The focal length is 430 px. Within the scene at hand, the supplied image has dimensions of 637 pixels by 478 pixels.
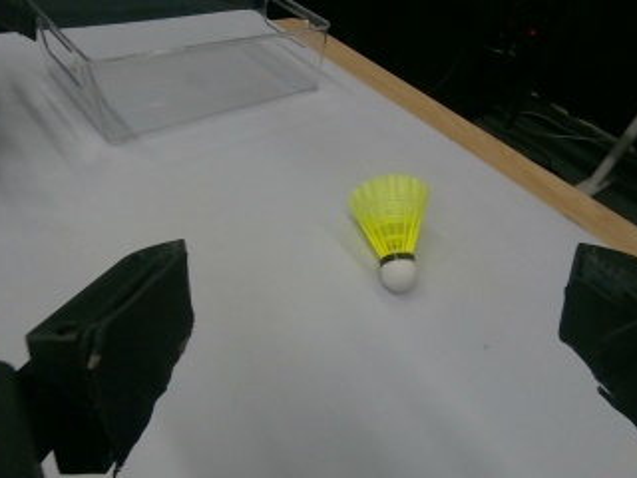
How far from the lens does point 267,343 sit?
278 mm

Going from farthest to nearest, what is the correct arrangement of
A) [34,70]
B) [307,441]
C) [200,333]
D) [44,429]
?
1. [34,70]
2. [200,333]
3. [307,441]
4. [44,429]

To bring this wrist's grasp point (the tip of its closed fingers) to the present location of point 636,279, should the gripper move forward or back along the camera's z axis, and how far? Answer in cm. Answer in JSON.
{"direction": "back", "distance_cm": 4.2}

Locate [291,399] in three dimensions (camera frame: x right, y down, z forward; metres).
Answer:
(-0.016, 0.094, 0.255)

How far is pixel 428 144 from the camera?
47.2 cm

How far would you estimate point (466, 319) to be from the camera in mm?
314

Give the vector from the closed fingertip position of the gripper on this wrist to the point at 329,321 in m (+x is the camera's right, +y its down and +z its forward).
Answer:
(-0.005, 0.050, 0.184)

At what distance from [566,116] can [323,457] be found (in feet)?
7.304

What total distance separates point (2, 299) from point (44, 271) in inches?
1.10

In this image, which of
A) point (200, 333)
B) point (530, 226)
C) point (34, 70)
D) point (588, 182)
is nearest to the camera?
point (200, 333)

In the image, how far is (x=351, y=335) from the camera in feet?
0.953

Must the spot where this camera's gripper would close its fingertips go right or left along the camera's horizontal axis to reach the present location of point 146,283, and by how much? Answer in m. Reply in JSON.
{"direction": "left", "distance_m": 0.041}

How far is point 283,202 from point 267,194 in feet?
0.055

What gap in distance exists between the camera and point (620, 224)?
0.456 m

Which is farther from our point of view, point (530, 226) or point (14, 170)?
point (530, 226)

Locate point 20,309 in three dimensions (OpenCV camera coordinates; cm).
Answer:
(-18.3, 4.3, 27.0)

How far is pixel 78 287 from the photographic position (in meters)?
0.286

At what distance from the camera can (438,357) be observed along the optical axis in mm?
288

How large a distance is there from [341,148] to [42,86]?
304 millimetres

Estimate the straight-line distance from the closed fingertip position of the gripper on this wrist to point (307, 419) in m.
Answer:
0.168

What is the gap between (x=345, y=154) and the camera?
1.429 feet

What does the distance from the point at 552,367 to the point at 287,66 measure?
1.232 ft

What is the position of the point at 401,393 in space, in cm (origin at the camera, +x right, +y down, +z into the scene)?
(5.1, 9.6, 26.7)

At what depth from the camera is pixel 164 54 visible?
362mm

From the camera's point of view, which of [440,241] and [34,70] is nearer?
[440,241]

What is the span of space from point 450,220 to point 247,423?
9.77 inches

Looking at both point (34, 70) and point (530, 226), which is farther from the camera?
point (34, 70)
